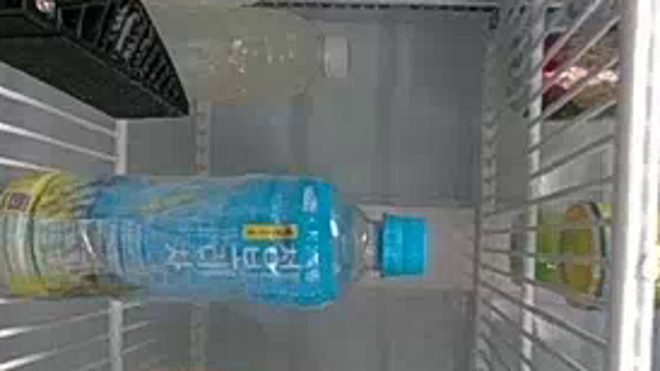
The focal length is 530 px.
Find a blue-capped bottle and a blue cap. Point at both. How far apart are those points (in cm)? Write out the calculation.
Blue-capped bottle: at (256, 239), depth ≈ 23.9 cm
Blue cap: at (403, 230), depth ≈ 25.5 cm
Difference in the image plane ≈ 6.8 cm
Depth difference = 25.5 − 23.9 = 1.6 cm
Total distance = √(difference in the image plane² + depth difference²) = √(6.8² + 1.6²) = 7.0 cm
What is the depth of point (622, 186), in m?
0.188
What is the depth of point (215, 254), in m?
0.241
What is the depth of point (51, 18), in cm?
11.6
